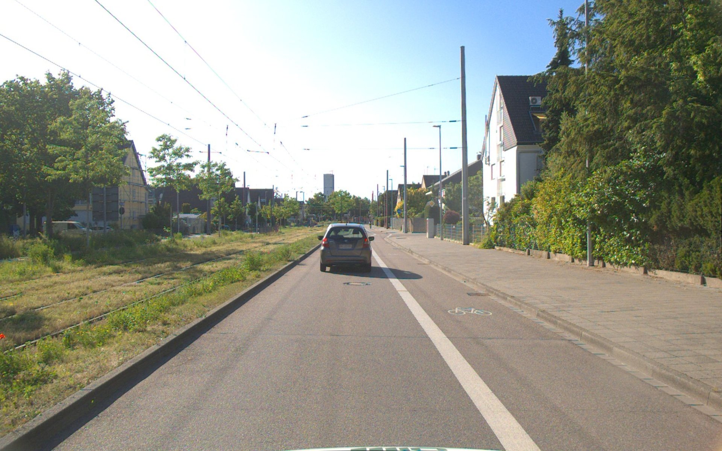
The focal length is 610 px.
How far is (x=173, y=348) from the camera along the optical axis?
721cm

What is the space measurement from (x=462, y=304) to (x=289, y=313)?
3.48 meters

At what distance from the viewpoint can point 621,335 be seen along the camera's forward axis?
7.98m

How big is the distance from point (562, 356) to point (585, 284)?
7.13 meters

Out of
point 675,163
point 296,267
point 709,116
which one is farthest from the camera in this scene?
point 296,267

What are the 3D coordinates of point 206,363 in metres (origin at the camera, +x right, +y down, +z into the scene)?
(-1.76, 1.48, 6.64)

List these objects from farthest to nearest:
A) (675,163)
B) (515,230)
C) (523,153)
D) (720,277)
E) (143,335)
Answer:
(523,153) > (515,230) > (675,163) > (720,277) > (143,335)

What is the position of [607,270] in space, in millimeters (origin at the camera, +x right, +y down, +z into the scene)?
(6733, 1288, 16983)

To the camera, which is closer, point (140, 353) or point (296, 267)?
point (140, 353)

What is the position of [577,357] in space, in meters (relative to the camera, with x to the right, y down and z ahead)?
(2.49, 1.53, 7.18)

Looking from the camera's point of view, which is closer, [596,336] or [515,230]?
[596,336]

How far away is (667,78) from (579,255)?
790 centimetres

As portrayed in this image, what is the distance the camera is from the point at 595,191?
54.6 ft

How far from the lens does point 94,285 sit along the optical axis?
14351 mm

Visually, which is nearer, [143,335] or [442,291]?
[143,335]

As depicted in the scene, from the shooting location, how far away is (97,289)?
13911 millimetres

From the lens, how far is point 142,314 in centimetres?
832

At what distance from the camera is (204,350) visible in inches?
285

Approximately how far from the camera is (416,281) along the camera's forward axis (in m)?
16.7

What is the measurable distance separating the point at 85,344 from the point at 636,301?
899 cm

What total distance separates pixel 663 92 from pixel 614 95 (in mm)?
975

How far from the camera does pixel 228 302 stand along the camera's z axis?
10754 millimetres

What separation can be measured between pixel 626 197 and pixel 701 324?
24.4 ft
